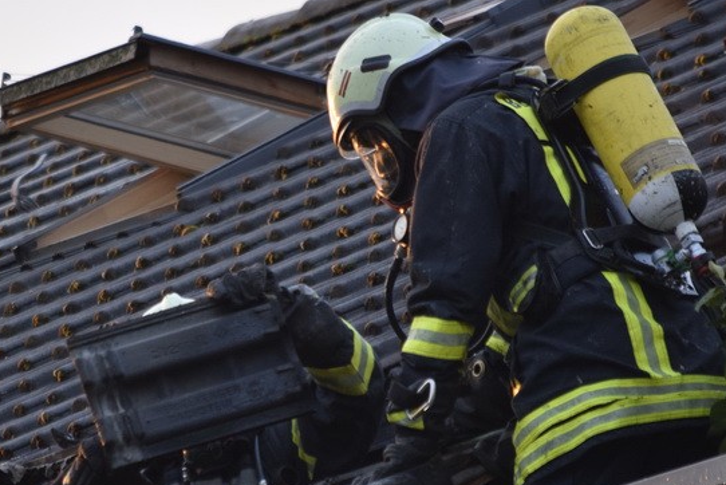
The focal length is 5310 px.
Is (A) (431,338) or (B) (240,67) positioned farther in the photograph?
(B) (240,67)

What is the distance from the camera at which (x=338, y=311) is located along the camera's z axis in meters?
16.9

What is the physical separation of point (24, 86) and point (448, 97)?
25.1ft

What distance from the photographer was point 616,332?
41.3 feet

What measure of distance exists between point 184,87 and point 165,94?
4.9 inches

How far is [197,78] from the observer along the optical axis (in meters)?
21.2

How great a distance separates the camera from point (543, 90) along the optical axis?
1353 centimetres

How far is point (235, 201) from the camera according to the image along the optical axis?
20.8m

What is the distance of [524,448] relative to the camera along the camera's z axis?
12597mm

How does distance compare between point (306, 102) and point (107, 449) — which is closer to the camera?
point (107, 449)

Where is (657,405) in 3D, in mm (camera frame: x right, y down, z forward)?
(685, 379, 12378)

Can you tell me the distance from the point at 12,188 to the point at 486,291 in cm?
1259

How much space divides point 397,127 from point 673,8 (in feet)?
18.6

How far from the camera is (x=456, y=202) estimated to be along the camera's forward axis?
1296 cm

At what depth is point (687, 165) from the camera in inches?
514

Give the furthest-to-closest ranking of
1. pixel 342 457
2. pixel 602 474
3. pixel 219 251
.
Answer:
pixel 219 251 → pixel 342 457 → pixel 602 474

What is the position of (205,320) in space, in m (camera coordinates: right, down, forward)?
(-0.42, 0.21, 14.09)

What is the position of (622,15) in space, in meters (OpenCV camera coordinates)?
(0.96, -0.84, 19.60)

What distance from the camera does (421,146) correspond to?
1338 centimetres

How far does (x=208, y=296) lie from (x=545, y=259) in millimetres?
1549

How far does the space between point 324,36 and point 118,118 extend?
134 inches

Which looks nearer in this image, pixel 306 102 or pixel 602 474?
pixel 602 474

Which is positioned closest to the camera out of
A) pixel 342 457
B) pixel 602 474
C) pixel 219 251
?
pixel 602 474
